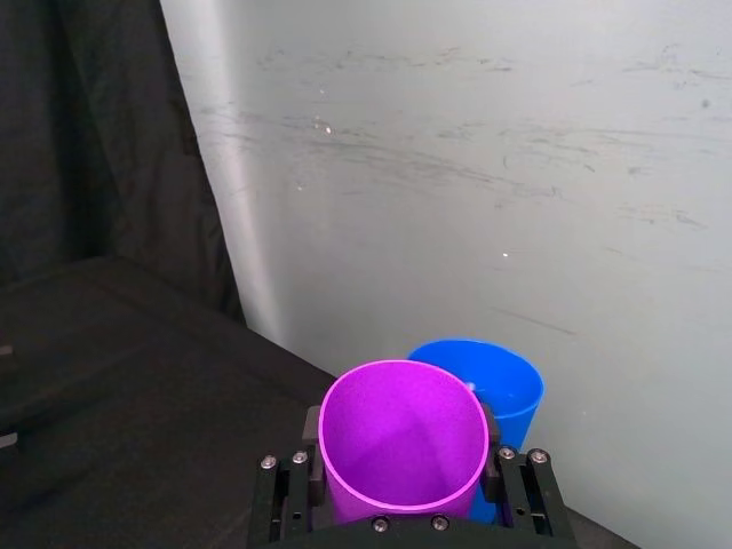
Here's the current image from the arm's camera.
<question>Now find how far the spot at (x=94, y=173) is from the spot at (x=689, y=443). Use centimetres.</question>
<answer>Somewhere around 97.6 cm.</answer>
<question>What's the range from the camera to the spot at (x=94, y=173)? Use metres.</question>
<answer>About 0.764 m from the camera.</answer>
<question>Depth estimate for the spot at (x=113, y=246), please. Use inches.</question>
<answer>32.6 in or so.</answer>
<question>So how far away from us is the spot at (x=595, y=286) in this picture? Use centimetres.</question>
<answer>I'd say 55.9 cm.</answer>
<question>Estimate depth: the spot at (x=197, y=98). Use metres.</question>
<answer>Depth: 0.899 m.</answer>
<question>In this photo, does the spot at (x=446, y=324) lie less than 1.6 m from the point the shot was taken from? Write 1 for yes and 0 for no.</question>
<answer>1</answer>
